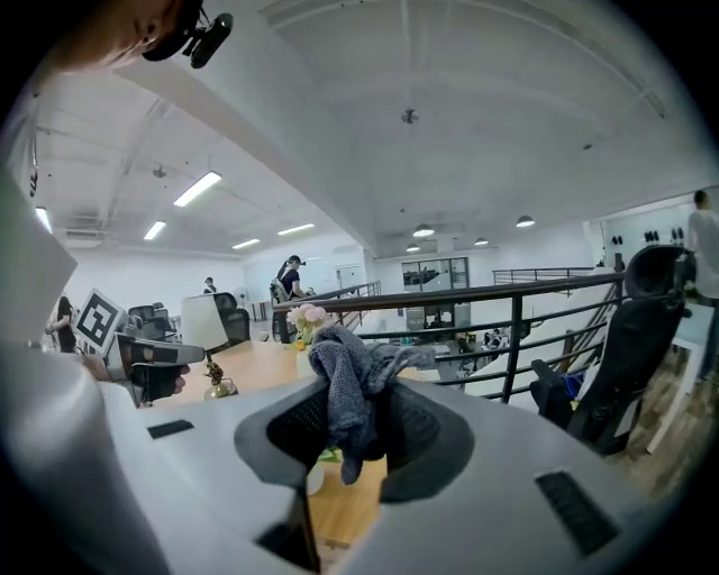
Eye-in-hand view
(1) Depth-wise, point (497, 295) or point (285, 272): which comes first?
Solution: point (497, 295)
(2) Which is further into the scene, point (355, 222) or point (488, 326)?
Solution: point (355, 222)
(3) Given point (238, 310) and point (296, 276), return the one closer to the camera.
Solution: point (238, 310)
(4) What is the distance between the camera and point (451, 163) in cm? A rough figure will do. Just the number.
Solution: 269
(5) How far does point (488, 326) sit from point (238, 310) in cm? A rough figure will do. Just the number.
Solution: 174
